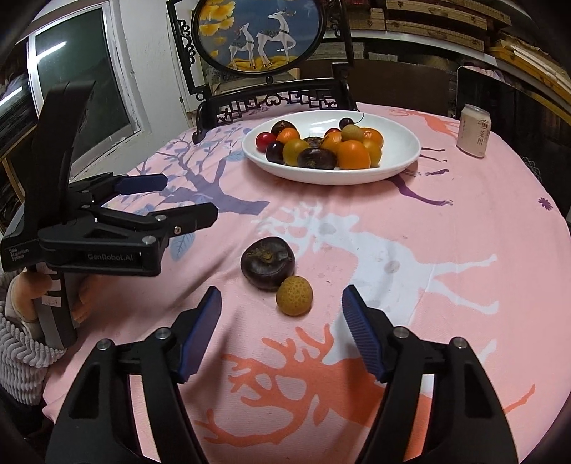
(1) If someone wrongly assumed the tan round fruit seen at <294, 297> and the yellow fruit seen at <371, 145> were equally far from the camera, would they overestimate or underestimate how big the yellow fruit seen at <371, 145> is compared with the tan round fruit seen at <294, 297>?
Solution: underestimate
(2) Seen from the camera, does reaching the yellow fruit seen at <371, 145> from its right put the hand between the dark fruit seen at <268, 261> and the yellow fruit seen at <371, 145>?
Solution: no
